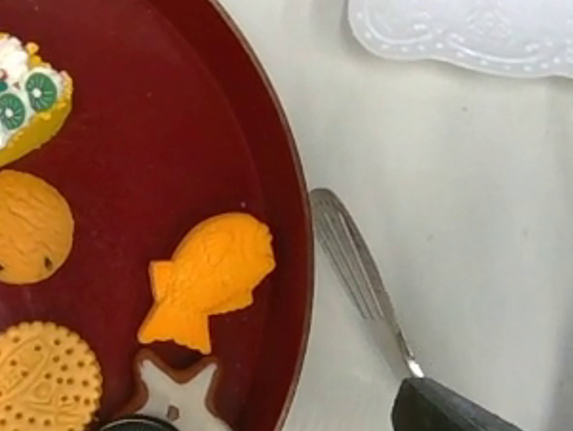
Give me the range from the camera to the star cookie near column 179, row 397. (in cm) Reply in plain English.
The camera is 29.9 cm from the star cookie near column 179, row 397.
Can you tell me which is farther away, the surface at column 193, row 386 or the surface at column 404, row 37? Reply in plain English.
My answer is the surface at column 404, row 37.
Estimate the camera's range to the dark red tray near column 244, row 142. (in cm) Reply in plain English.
Estimated at 33.6 cm.
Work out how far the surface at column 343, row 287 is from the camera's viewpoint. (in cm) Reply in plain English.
I'd estimate 34.0 cm.
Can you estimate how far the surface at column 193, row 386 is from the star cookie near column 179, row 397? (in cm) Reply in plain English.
That's roughly 0.7 cm.
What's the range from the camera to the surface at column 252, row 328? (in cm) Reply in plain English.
Roughly 32.1 cm.
